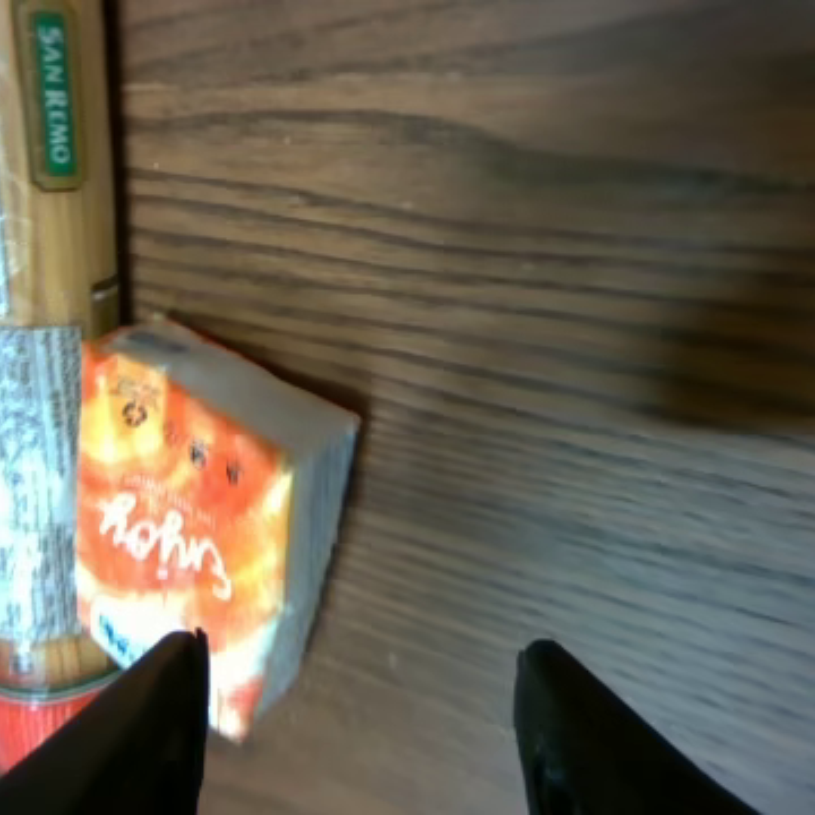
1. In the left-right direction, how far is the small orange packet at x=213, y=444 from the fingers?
Left 0.027 m.
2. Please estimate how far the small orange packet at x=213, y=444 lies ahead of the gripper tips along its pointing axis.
Roughly 0.044 m.
